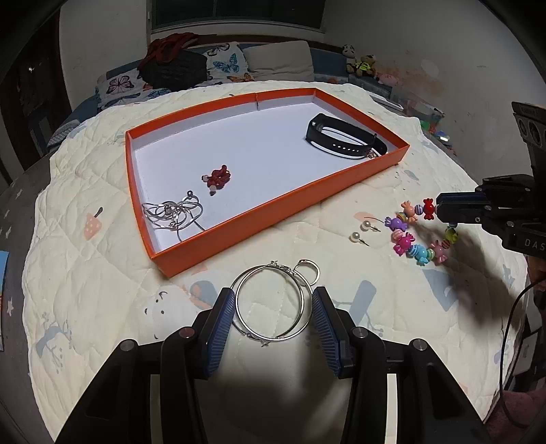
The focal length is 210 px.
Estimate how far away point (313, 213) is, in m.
0.171
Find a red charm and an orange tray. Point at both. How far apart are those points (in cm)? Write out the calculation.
Red charm: pixel (218, 178), depth ~ 17.3 cm
Orange tray: pixel (273, 212), depth ~ 14.2 cm
Gap in the image plane ~ 5.9 cm
Depth gap = 17.3 - 14.2 = 3.1 cm
Straight-line distance = sqrt(gap in the image plane**2 + depth gap**2) = sqrt(5.9**2 + 3.1**2) = 6.7 cm
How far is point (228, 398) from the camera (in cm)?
8.8
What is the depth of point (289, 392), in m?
0.093
